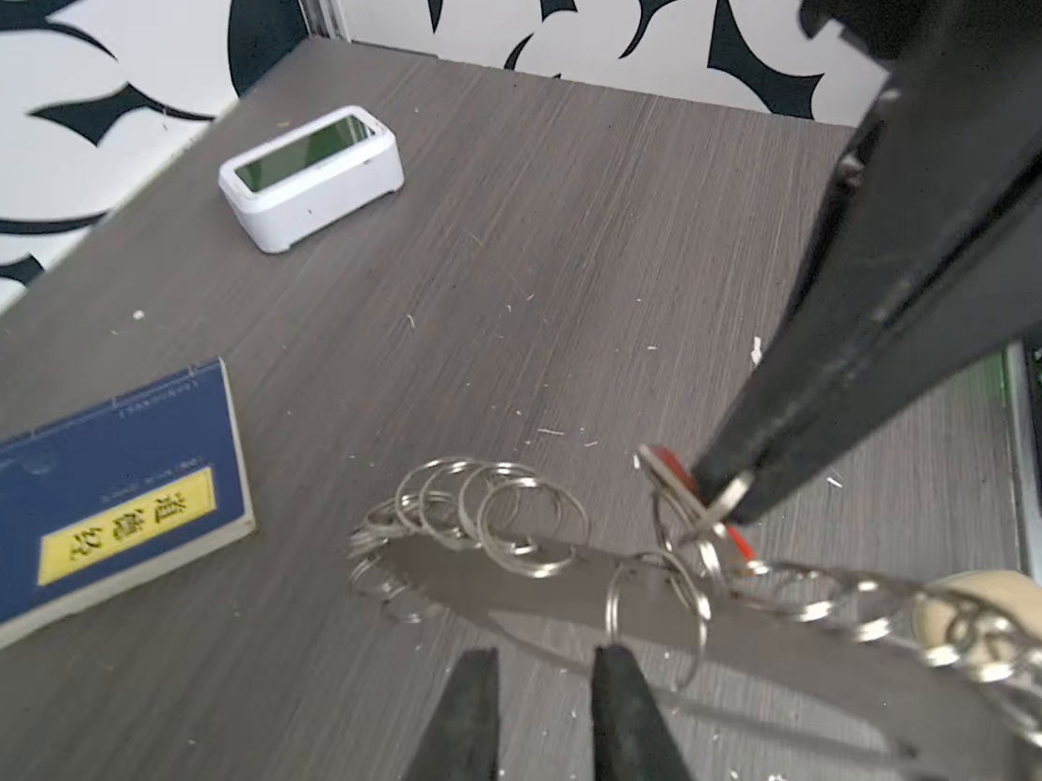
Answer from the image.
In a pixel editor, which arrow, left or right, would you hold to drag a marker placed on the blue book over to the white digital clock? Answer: right
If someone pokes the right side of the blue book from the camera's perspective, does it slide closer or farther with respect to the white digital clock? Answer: farther
